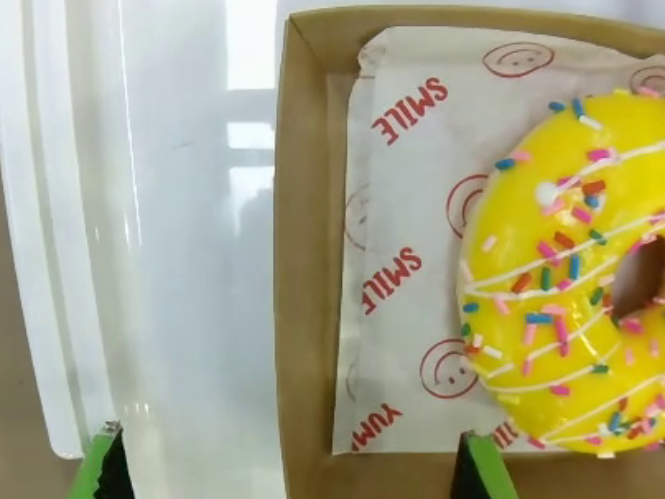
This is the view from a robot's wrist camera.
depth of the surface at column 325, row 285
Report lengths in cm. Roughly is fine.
16
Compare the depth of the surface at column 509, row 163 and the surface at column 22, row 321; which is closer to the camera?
surface at column 509, row 163
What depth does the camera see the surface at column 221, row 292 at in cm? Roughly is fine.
16
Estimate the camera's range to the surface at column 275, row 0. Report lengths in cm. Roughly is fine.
14
